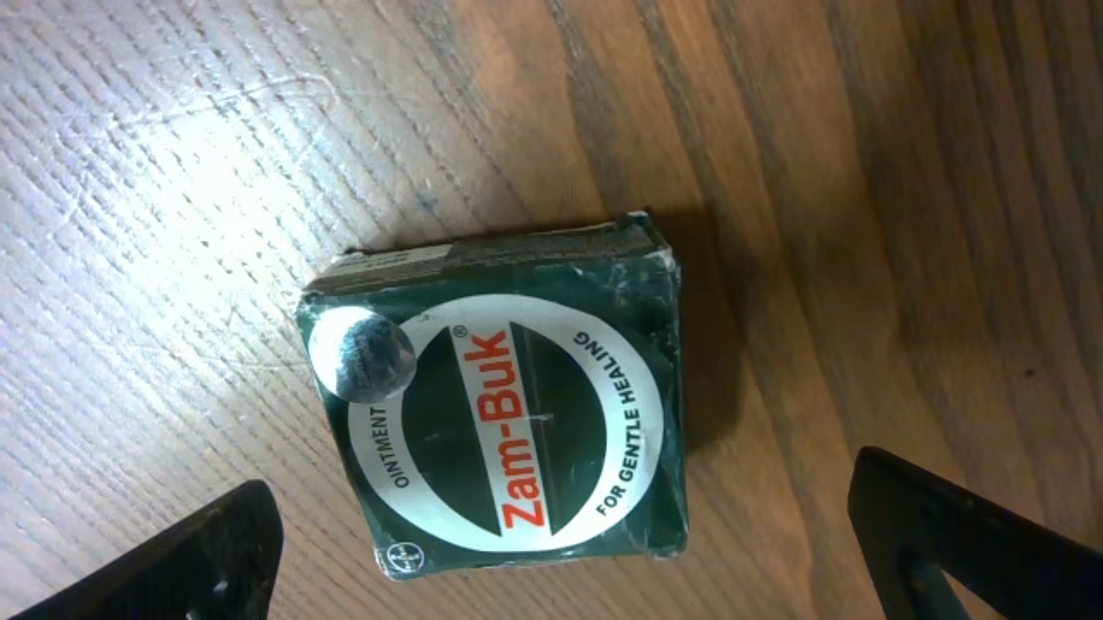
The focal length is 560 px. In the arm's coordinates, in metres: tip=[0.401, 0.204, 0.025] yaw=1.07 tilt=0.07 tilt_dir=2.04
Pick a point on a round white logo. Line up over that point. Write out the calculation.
Round white logo: pixel (476, 317)
Where the gripper would land: (543, 479)
Gap right in the picture ≈ -0.010 m
Gap up in the picture ≈ 0.033 m
Picture right, in the arm's axes = (cos(yaw), sin(yaw)) = (cos(1.07), sin(1.07)) = (0.480, 0.877)
Picture up, in the arm's axes = (-sin(yaw), cos(yaw)) = (-0.877, 0.480)
Move = gap right × picture right + gap up × picture up = -0.010 × (0.480, 0.877) + 0.033 × (-0.877, 0.480) = (-0.034, 0.007) m
Goal = tip + move = (0.401, 0.204) + (-0.034, 0.007) = (0.367, 0.211) m
Length of the move = √((-0.034)² + 0.007²) = 0.035 m
Already lined up (within 0.02 m)? 0.035 ≥ 0.02, so no
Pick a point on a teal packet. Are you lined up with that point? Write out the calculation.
Teal packet: pixel (495, 347)
Where the gripper would land: (543, 479)
Gap right in the picture ≈ -0.008 m
Gap up in the picture ≈ 0.027 m
Picture right, in the arm's axes = (cos(yaw), sin(yaw)) = (cos(1.07), sin(1.07)) = (0.480, 0.877)
Picture up, in the arm's axes = (-sin(yaw), cos(yaw)) = (-0.877, 0.480)
Move = gap right × picture right + gap up × picture up = -0.008 × (0.480, 0.877) + 0.027 × (-0.877, 0.480) = (-0.028, 0.006) m
Goal = tip + move = (0.401, 0.204) + (-0.028, 0.006) = (0.373, 0.210) m
Length of the move = √((-0.028)² + 0.006²) = 0.029 m
Lined up (within 0.02 m)? 0.029 ≥ 0.02, so no
